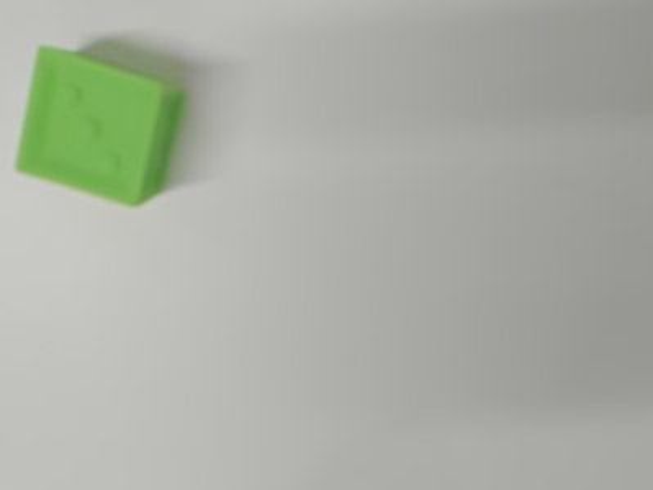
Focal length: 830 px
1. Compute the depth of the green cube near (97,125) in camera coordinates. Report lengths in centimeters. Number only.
35.7
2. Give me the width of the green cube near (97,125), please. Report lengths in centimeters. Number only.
6.7
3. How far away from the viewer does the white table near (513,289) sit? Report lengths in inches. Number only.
16.8
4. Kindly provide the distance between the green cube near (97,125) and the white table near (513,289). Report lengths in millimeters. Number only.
218
